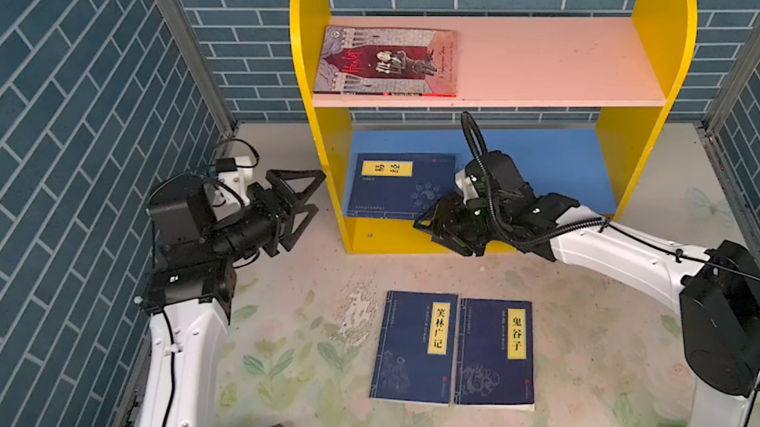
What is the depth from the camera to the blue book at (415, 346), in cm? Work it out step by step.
Edge pixels: (374, 342), (456, 349)
Physical size ≈ 14.3 cm
Size in the image = sqrt((456 - 374)^2 + (349 - 342)^2) = 82 px
Focal length ≈ 510 px
Distance = focal length * physical size / size in the image = 510 * 14.3 / 82 = 88.9 cm
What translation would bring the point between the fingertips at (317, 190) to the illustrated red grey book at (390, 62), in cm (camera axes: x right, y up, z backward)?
11.1, 18.7, 1.6
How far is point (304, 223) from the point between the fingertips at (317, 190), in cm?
5.4
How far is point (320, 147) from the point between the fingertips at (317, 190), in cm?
6.6
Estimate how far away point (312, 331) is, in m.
0.916
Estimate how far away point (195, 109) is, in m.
1.165
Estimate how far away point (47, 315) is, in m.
0.714
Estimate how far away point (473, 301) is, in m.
0.942
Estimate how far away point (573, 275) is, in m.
0.985
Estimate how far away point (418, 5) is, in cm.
104.1
